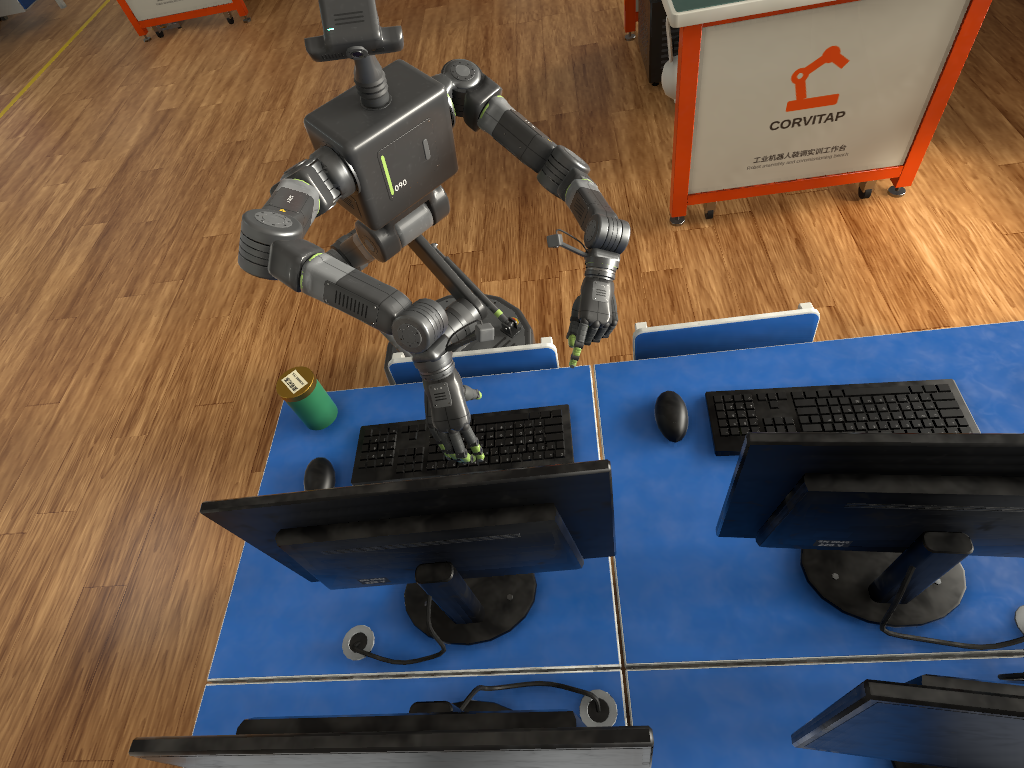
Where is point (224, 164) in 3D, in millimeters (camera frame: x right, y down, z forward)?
(-1687, -1288, 3484)

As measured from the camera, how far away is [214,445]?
225.8 centimetres

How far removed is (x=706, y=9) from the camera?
179.9cm

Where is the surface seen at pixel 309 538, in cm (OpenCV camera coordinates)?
(-25.6, 19.5, 75.0)

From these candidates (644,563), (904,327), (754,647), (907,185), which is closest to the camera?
(754,647)

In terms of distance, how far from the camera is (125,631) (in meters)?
1.88

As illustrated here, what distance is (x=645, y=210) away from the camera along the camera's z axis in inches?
103.73

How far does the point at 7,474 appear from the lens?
2346 millimetres

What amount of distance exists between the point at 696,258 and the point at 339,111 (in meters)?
1.60

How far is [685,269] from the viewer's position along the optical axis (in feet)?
7.83

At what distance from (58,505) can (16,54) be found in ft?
17.06

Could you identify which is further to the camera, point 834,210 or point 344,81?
point 344,81

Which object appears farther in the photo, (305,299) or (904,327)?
(305,299)

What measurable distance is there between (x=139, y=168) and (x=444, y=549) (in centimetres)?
390.4

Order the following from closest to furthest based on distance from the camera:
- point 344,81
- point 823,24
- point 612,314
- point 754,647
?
1. point 754,647
2. point 612,314
3. point 823,24
4. point 344,81

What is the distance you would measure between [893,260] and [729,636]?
75.98 inches

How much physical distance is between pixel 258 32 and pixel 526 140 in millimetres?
4358

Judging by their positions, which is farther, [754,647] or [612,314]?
[612,314]

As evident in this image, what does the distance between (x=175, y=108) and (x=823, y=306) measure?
4.21 m

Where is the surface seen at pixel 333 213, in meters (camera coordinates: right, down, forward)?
(-0.906, -0.865, 3.014)

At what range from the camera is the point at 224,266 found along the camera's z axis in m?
2.90

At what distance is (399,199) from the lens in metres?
1.41

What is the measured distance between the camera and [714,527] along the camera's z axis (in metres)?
1.00
